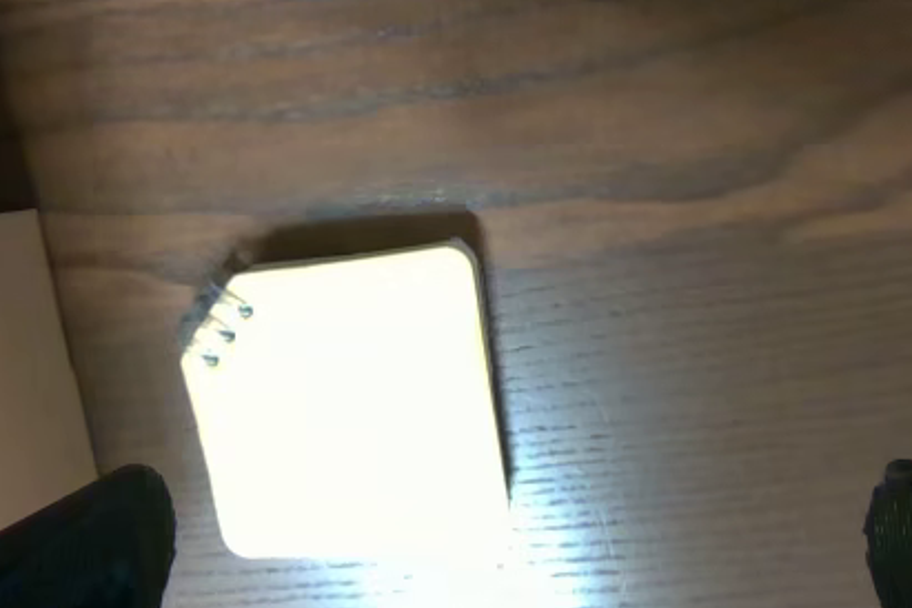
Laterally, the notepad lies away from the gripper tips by 4.6 cm left.
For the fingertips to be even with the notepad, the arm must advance 8.4 cm.
